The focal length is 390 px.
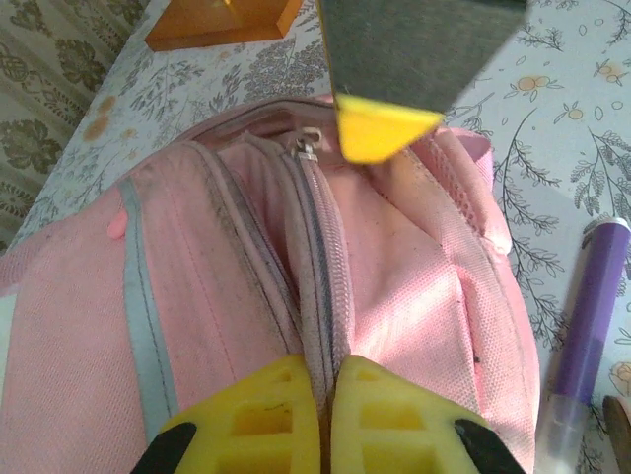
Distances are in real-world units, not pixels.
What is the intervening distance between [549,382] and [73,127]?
59.6 centimetres

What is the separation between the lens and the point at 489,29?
0.096 metres

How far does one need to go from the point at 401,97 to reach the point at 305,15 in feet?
1.203

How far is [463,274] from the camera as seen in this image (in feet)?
0.400

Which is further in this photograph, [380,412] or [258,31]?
[258,31]

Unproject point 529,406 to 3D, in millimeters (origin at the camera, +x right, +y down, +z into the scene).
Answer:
(69, 55, 124)

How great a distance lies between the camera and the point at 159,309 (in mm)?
147

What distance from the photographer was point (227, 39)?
44.8 centimetres

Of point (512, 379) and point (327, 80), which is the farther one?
point (327, 80)

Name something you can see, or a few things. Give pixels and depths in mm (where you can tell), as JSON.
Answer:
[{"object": "slider", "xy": [308, 148]}, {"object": "pen", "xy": [592, 326], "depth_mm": 181}]

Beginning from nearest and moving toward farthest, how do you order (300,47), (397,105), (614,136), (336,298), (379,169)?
(336,298), (397,105), (379,169), (614,136), (300,47)

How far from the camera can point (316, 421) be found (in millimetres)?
66

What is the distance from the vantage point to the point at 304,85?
36.2 centimetres

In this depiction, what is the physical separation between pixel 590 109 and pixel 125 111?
18.51 inches

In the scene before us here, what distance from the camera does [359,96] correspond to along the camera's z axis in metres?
0.113

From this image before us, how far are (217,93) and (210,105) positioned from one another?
0.65 inches

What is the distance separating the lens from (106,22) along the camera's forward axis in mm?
560

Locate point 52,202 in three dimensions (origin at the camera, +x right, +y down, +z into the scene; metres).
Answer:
(-0.301, -0.039, 0.430)
